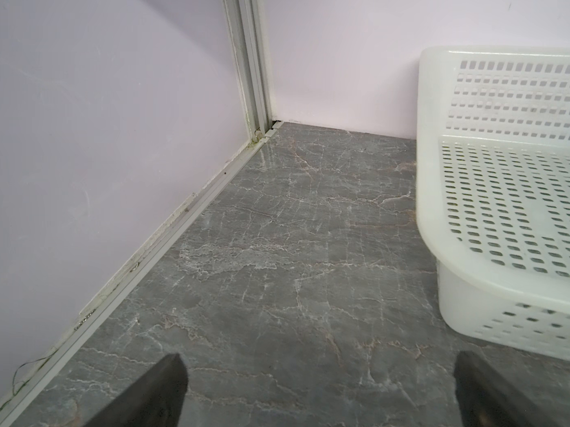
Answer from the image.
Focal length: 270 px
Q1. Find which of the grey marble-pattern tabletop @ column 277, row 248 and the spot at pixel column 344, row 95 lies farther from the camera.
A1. the spot at pixel column 344, row 95

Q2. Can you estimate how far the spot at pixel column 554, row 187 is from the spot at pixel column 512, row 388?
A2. 0.317 meters

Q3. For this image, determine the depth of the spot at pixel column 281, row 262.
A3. 0.253 meters

